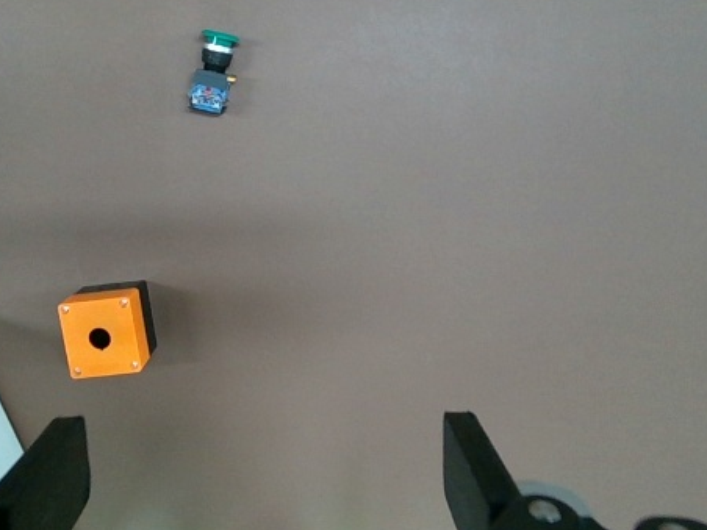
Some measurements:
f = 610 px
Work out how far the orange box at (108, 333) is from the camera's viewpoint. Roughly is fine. The camera is 59 centimeters from the orange box at (108, 333).
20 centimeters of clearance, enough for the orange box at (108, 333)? Yes
